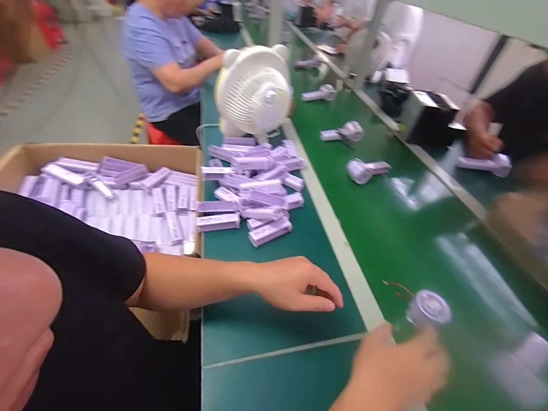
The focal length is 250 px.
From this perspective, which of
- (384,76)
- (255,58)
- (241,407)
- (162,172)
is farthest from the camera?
(384,76)

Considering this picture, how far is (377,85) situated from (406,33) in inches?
18.94

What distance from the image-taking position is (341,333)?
46.6 cm

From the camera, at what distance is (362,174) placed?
2.491ft

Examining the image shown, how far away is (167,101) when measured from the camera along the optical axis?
1.328 meters

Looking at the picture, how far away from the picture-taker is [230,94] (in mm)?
758

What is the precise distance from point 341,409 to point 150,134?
60.61 inches

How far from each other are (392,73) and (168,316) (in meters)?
1.526

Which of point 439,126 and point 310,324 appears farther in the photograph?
point 439,126

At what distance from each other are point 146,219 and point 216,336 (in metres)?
0.447

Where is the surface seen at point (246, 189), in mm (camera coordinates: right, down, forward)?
(-67, -39, 629)

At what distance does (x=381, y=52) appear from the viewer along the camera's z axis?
1.257 meters

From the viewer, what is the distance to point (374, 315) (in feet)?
1.612

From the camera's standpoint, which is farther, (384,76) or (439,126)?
(384,76)

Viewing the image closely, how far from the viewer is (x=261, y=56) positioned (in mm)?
750

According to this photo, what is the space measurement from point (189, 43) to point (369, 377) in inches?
61.53

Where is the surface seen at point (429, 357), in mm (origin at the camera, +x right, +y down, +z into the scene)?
(211, 207, 347)

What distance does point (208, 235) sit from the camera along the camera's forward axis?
2.033ft

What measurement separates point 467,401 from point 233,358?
447 millimetres

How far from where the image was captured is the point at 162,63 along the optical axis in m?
1.130

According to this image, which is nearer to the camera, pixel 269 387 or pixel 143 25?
pixel 269 387

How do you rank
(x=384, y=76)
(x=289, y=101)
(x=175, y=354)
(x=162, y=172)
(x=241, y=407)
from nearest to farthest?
(x=241, y=407), (x=175, y=354), (x=162, y=172), (x=289, y=101), (x=384, y=76)

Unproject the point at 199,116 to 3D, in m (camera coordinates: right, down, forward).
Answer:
(-0.402, -0.476, 1.368)
